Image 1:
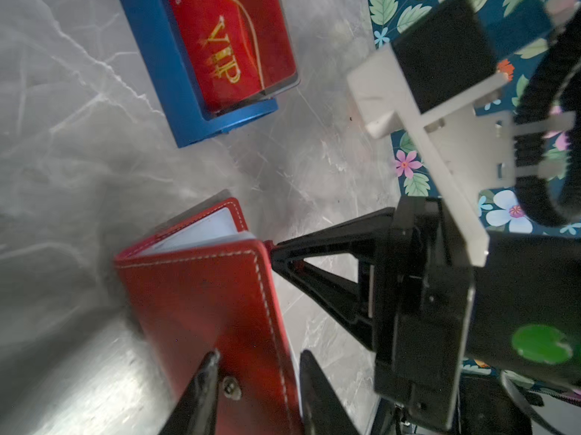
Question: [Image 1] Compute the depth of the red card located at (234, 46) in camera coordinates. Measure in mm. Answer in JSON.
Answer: {"estimate_mm": 126}

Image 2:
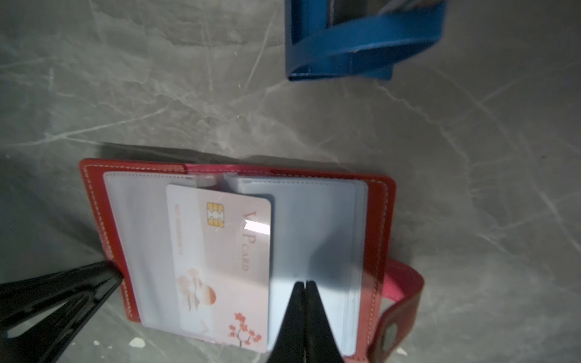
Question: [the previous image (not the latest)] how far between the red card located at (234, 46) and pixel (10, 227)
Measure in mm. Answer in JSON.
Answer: {"estimate_mm": 122}

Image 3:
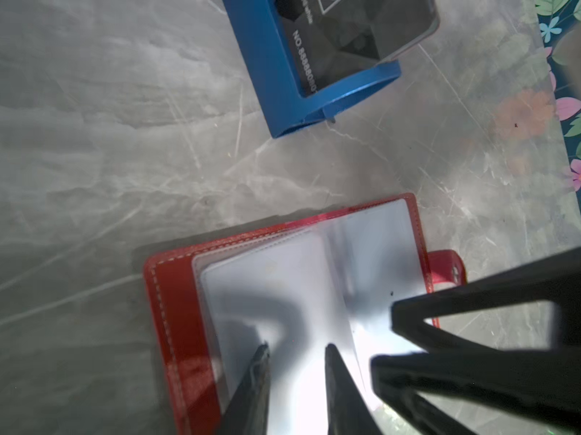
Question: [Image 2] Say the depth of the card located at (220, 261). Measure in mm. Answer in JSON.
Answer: {"estimate_mm": 109}

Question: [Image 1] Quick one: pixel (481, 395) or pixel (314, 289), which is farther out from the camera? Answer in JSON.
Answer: {"estimate": "pixel (481, 395)"}

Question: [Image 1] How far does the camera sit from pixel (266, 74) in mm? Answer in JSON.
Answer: {"estimate_mm": 131}

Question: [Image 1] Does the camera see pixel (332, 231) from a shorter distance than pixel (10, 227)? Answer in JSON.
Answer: {"estimate": false}

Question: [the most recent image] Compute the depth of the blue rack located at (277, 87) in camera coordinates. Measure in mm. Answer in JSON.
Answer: {"estimate_mm": 109}

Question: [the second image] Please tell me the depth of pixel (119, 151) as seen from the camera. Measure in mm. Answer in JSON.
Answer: {"estimate_mm": 112}

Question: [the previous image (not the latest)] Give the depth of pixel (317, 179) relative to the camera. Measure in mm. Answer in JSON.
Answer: {"estimate_mm": 95}

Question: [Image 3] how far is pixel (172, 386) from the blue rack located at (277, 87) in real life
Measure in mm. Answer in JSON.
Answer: {"estimate_mm": 119}

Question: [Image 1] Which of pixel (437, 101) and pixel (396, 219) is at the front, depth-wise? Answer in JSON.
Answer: {"estimate": "pixel (437, 101)"}

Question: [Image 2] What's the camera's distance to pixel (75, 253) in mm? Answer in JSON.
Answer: {"estimate_mm": 134}

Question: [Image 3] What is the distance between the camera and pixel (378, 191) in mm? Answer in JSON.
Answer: {"estimate_mm": 152}

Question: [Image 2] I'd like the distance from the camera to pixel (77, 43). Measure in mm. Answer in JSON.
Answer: {"estimate_mm": 101}

